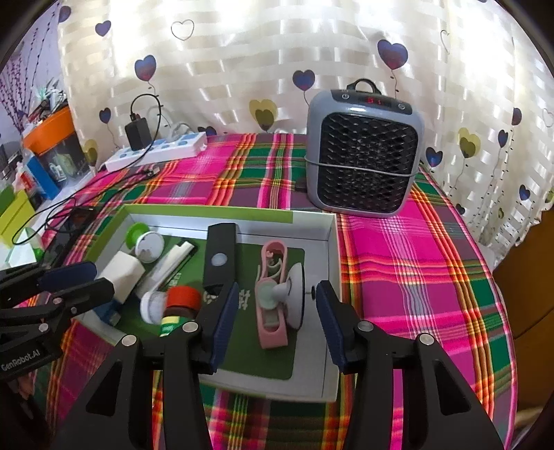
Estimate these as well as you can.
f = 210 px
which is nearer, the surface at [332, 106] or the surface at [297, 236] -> Of the two, the surface at [332, 106] and the surface at [297, 236], the one nearest the camera is the surface at [332, 106].
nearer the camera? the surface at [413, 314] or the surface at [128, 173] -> Comparing how far the surface at [413, 314] and the surface at [128, 173] are from the camera, the nearer is the surface at [413, 314].
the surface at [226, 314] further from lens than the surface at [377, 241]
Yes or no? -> No
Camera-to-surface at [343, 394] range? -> From the lens, the surface at [343, 394] is about 0.109 metres away.
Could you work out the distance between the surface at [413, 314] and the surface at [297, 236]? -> Between the surface at [413, 314] and the surface at [297, 236], the distance is 0.132 metres.
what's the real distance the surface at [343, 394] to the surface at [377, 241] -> The surface at [377, 241] lies at a distance from the surface at [343, 394] of about 0.149 metres.
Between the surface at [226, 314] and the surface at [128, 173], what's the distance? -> The surface at [128, 173] lies at a distance from the surface at [226, 314] of about 0.413 metres.
